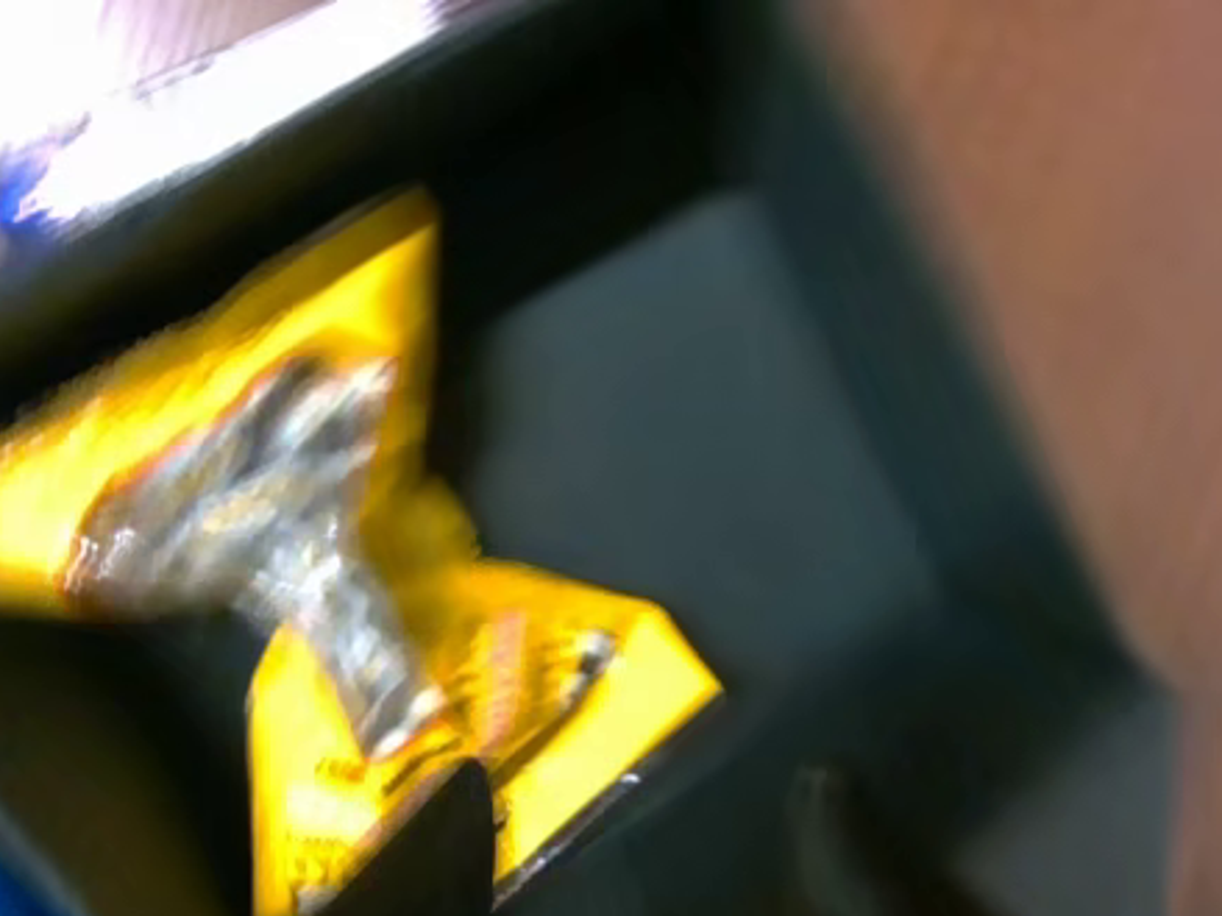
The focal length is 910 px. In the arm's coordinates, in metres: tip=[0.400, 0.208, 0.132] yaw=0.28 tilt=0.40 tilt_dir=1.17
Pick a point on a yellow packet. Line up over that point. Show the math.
Yellow packet: at (566, 666)
Spot straight below the gripper: (511, 594)
Gap right in the image ~ 0.011 m
Gap up in the image ~ -0.016 m
Image right, in the arm's axes = (cos(yaw), sin(yaw)) = (cos(0.28), sin(0.28)) = (0.961, 0.276)
Image up, in the arm's axes = (-sin(yaw), cos(yaw)) = (-0.276, 0.961)
Move = gap right * image right + gap up * image up = 0.011 * (0.961, 0.276) + (-0.016) * (-0.276, 0.961) = (0.015, -0.012) m
Target = tip + move = (0.400, 0.208) + (0.015, -0.012) = (0.415, 0.196) m
Distance to move = sqrt(0.015**2 + (-0.012)**2) = 0.019 m
Lined up already (within 0.02 m)? 0.019 < 0.02, so yes
